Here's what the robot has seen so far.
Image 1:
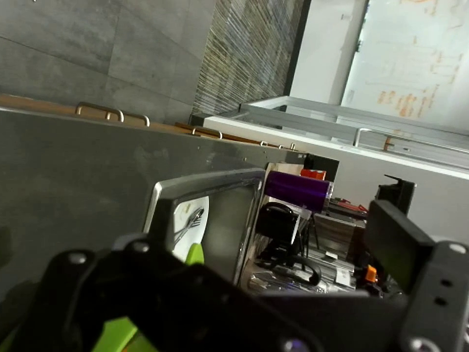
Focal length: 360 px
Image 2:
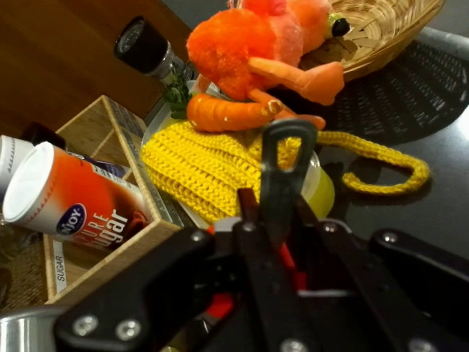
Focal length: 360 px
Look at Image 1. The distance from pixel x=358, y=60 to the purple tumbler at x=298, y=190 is 4.47 m.
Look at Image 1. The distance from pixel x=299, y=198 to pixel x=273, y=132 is 1.41 m.
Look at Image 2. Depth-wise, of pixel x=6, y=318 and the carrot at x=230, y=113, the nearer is pixel x=6, y=318.
